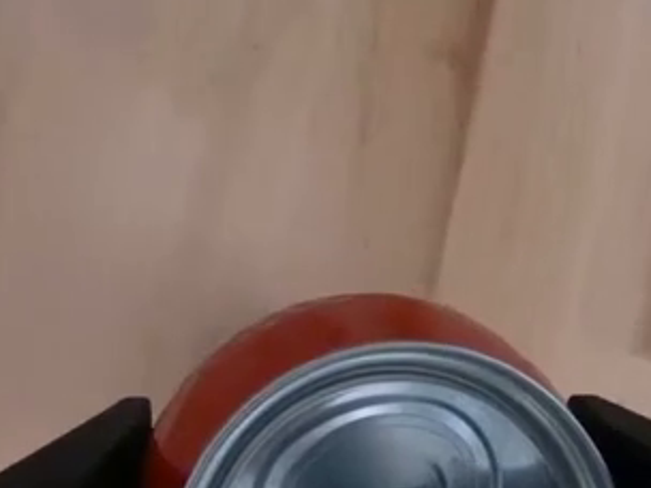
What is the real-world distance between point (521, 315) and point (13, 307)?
0.486ft

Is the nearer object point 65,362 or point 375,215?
point 65,362

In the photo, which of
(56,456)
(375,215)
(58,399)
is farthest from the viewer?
(375,215)

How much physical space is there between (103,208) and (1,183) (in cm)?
2.8

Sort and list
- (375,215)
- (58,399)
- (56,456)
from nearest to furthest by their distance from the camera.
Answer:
(56,456)
(58,399)
(375,215)

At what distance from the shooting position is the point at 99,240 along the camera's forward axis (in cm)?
19.1

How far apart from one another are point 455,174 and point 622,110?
0.197 ft

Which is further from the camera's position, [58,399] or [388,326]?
[58,399]

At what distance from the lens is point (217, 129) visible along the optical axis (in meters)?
0.199

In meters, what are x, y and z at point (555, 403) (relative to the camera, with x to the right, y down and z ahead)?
(0.027, 0.019, 0.081)

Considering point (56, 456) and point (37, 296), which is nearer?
point (56, 456)

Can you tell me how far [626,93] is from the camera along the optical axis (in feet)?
0.742

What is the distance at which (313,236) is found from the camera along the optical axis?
20.3 cm

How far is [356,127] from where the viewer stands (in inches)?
8.18

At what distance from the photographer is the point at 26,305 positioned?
0.609ft

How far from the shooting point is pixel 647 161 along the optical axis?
0.226 m

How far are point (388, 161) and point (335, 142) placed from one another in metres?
0.017

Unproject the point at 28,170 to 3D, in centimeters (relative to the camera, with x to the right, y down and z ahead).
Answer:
(-8.1, -2.0, 18.8)

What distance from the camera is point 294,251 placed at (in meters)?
0.202

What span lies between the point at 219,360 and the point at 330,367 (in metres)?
0.020

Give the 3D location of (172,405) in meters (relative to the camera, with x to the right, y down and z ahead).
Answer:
(-0.020, 0.022, 0.090)

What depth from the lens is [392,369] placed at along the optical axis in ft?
0.257

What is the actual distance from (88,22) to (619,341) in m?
0.185
